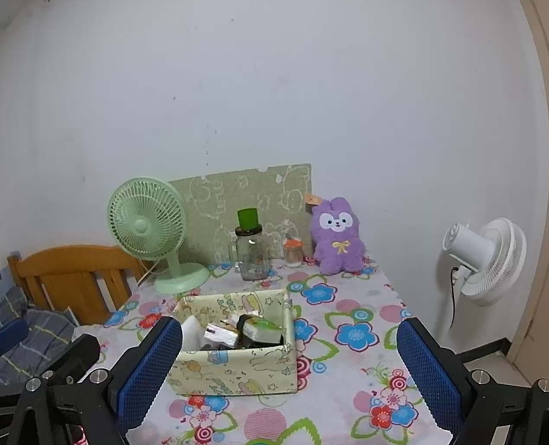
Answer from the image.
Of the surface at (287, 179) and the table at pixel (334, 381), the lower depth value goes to the table at pixel (334, 381).
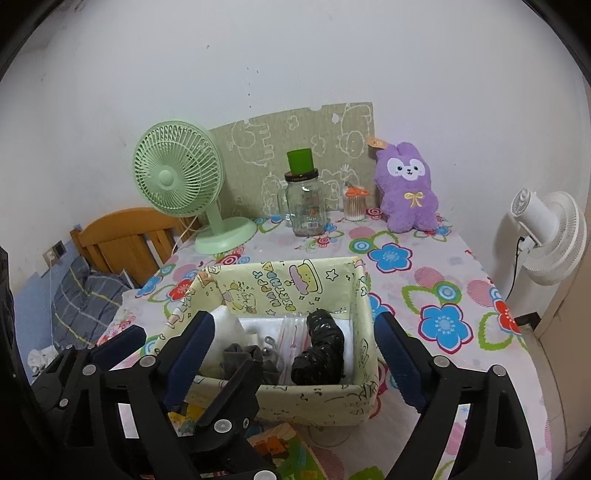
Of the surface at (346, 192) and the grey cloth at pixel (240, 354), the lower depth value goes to the grey cloth at pixel (240, 354).
